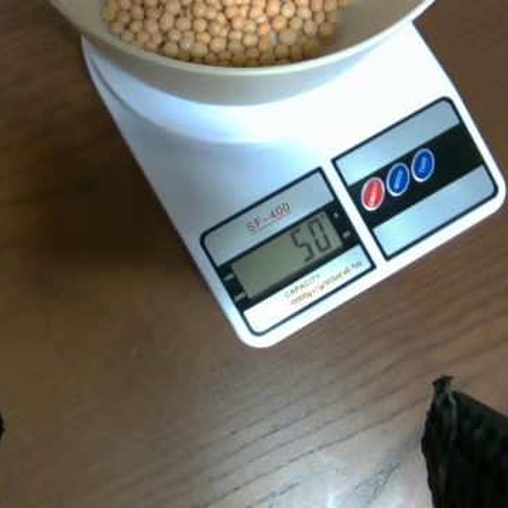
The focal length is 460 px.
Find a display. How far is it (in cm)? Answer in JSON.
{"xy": [306, 244], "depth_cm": 21.5}
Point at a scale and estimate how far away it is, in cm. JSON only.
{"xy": [319, 184], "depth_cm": 21.5}
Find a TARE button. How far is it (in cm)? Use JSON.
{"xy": [424, 161], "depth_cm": 21.9}
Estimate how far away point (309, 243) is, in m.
0.215
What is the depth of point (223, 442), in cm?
22.3
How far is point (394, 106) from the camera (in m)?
0.218
